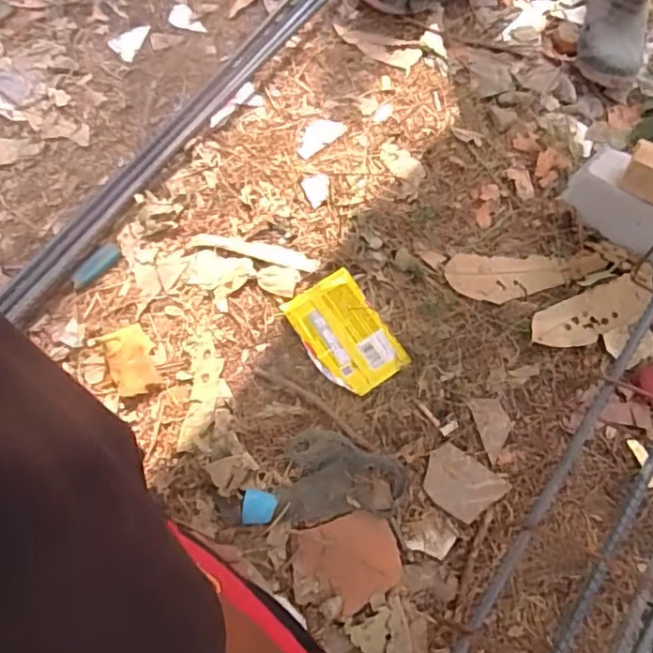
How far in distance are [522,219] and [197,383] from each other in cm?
46.9

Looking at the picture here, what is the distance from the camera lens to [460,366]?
714mm

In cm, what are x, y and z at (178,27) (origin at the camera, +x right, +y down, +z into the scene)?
(-21.5, -43.5, 88.0)

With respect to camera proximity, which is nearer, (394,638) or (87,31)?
(394,638)

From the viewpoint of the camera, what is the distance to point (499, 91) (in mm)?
874

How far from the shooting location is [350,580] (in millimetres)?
618

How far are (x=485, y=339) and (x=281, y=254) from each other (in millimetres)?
271

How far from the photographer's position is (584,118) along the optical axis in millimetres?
870

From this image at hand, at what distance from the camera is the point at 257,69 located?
2.826 feet

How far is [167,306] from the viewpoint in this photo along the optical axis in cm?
73.7

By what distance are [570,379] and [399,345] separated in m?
0.208

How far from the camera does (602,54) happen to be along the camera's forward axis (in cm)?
84.8

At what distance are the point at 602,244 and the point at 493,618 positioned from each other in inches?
18.85

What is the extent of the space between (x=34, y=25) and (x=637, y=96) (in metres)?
0.876

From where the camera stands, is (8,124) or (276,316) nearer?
(276,316)

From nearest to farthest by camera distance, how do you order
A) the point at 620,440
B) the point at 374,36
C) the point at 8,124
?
1. the point at 620,440
2. the point at 8,124
3. the point at 374,36

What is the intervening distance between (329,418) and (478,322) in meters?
0.215

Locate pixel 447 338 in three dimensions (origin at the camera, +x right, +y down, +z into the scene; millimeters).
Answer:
(143, 14, 713)

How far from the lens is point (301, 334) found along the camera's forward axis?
72.4 centimetres

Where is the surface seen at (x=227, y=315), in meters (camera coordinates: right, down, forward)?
(-0.119, -0.013, 0.738)

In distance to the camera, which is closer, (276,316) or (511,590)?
(511,590)

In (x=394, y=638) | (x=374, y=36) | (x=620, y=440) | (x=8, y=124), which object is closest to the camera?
(x=394, y=638)

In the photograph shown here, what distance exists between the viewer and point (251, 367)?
72.0 centimetres
